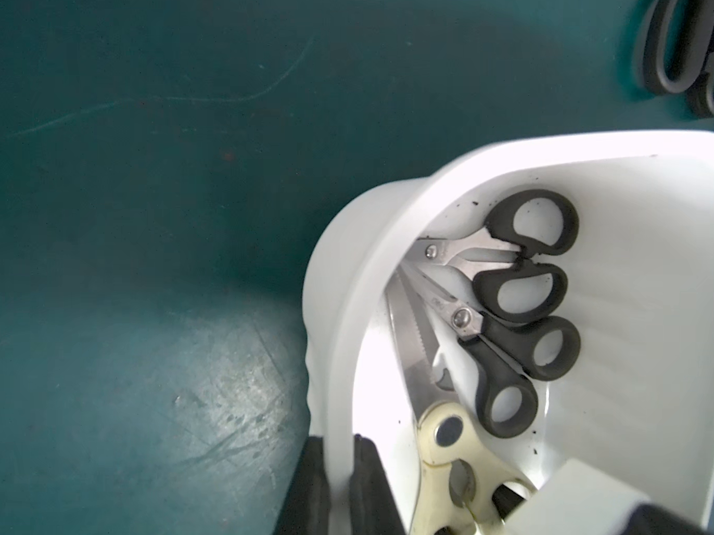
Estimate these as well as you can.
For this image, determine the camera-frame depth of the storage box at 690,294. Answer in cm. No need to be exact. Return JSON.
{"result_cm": 14}

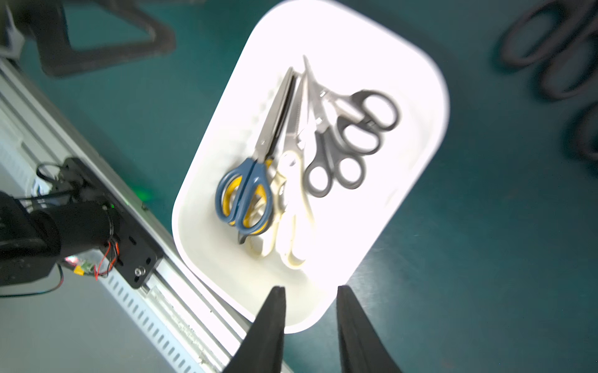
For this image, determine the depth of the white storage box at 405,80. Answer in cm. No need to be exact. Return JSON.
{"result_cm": 19}

